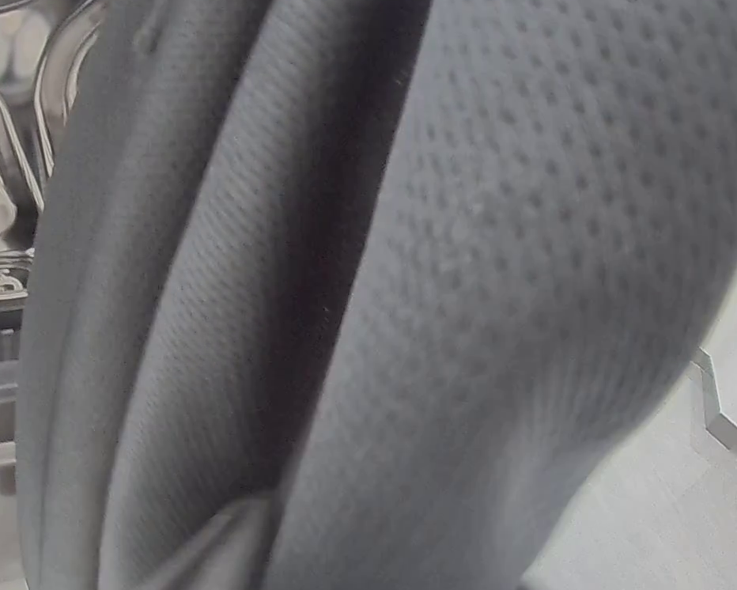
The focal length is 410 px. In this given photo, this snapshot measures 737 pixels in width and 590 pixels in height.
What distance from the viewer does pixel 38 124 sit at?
0.328 metres

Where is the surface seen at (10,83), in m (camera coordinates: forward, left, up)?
(0.284, 0.347, 0.206)

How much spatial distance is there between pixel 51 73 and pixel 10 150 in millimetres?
94

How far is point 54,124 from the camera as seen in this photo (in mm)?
341

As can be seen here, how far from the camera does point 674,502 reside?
0.881 meters

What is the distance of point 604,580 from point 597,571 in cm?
2.3

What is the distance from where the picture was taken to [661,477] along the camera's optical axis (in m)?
0.962

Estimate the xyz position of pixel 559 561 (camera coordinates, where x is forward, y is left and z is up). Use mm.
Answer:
(621, -341, -469)

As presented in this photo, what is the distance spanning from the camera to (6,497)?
22.3 centimetres

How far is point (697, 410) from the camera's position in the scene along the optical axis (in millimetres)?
1460

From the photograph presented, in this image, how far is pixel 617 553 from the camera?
67.9 cm

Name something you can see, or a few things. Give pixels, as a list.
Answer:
- dark grey mesh-knit garment (464, 145)

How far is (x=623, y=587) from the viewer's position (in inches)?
23.83

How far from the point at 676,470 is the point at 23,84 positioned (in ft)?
5.343
